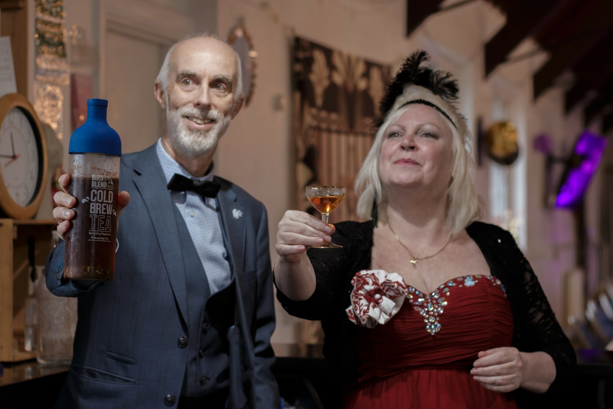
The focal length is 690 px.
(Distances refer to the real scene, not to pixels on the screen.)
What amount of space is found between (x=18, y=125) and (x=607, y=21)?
28.5 feet

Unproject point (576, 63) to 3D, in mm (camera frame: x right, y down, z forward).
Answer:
(4650, -2432, 11753)

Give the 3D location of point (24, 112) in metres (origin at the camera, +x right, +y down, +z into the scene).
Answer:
(-1.05, -0.34, 2.56)

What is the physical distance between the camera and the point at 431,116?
7.71ft

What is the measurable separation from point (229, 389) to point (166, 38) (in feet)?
8.43

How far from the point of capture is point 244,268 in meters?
2.10

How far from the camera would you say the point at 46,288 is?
7.75 ft

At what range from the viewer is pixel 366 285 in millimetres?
2056

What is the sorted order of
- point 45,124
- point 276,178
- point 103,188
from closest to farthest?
point 103,188, point 45,124, point 276,178

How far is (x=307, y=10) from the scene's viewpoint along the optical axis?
17.2ft

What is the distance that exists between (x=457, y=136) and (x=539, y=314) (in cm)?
67

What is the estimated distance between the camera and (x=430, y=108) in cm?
238

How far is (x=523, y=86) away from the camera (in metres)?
10.8

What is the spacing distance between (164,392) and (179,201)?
1.80 feet

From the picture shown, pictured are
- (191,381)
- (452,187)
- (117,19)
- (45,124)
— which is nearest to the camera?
(191,381)

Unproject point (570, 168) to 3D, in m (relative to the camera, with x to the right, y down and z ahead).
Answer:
(4.54, -0.62, 11.77)

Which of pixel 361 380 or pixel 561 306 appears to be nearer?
pixel 361 380

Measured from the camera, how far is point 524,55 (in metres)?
8.58

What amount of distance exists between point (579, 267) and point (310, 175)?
10.3 meters

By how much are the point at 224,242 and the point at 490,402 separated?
969 millimetres

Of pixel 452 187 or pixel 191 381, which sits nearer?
pixel 191 381

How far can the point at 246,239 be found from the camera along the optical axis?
2.14 m

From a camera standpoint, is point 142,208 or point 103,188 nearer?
point 103,188
